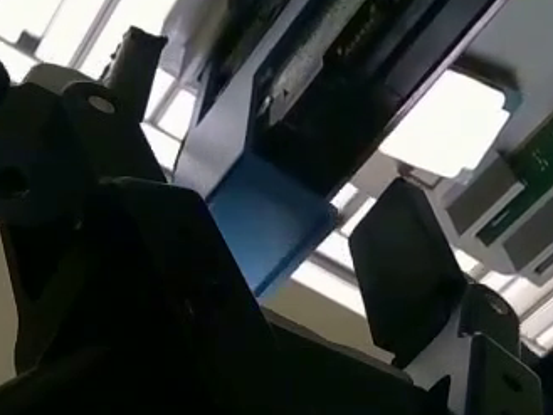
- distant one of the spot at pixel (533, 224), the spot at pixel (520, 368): The spot at pixel (533, 224).
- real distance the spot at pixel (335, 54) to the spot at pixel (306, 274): 9.6 inches.
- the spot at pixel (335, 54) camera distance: 4.3 inches.
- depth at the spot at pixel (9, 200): 3.9 inches.
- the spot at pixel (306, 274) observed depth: 13.6 inches.
